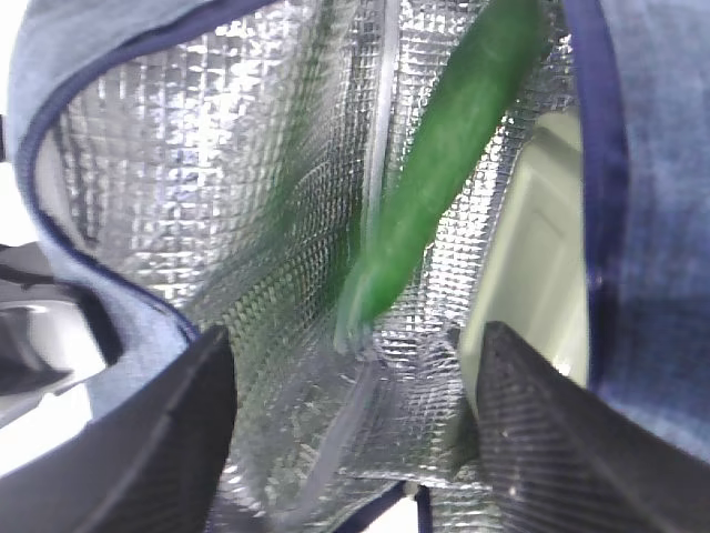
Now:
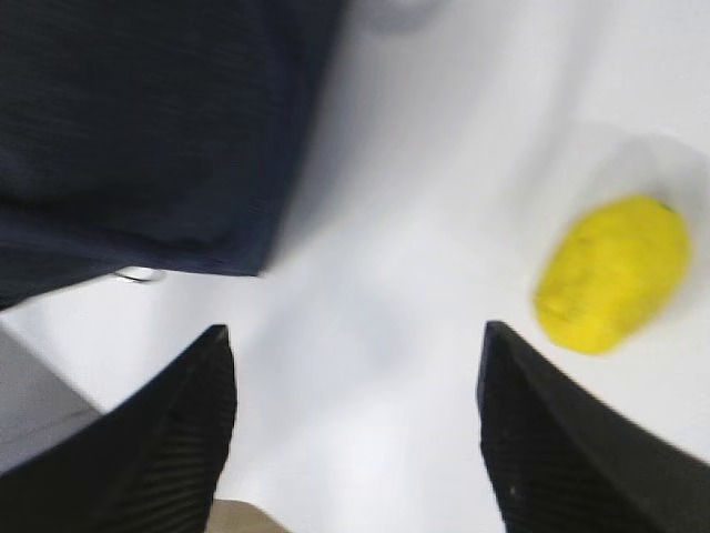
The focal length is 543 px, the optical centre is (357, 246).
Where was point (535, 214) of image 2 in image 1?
out of view
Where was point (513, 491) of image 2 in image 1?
on the gripper
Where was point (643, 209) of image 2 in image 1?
out of view
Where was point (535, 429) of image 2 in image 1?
on the gripper
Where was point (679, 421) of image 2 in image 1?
out of view
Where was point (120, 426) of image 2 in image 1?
on the gripper
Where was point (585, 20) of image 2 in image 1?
out of view
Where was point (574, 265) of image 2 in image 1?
out of view
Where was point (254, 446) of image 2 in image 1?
out of view
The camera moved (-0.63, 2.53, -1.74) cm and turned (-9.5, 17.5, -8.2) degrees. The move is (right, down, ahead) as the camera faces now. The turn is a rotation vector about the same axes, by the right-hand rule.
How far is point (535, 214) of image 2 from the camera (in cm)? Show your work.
In image 1: out of view, so can't triangulate
Depth by eye ≈ 26.4 cm
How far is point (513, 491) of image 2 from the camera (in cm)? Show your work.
In image 1: it moves with the camera, so can't triangulate
Depth by eye ≈ 10.1 cm
